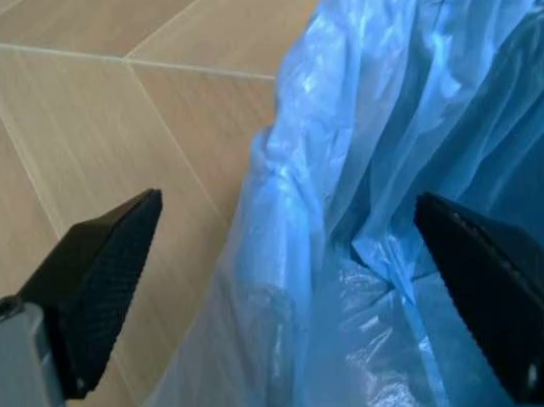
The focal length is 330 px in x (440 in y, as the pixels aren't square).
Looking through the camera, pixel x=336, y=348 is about 29.6 centimetres away.
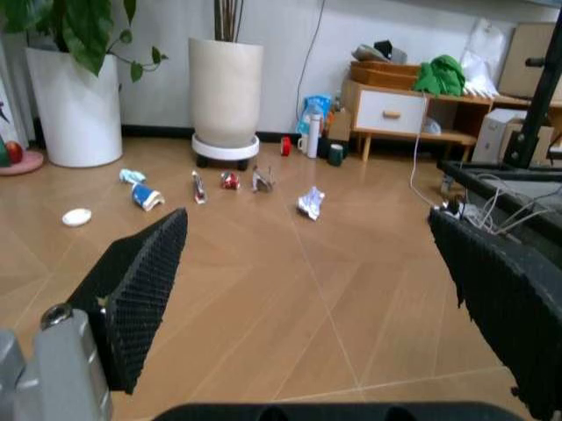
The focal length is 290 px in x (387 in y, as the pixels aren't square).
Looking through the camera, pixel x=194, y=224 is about 111.2 centimetres away.
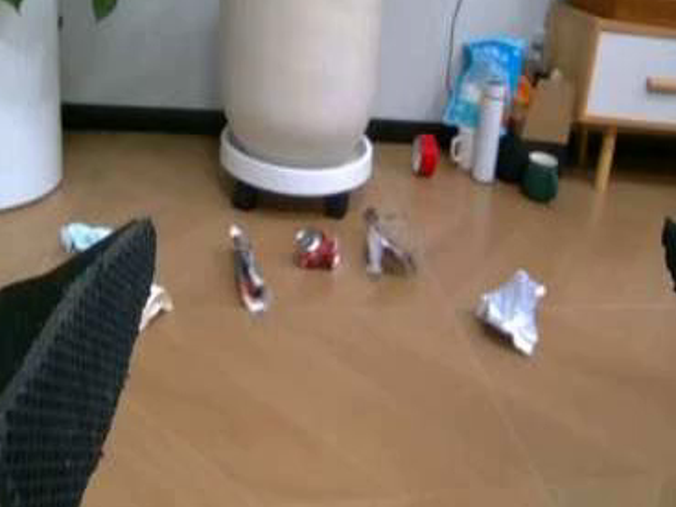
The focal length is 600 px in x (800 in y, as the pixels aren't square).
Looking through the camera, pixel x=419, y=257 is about 134.9 centimetres away.
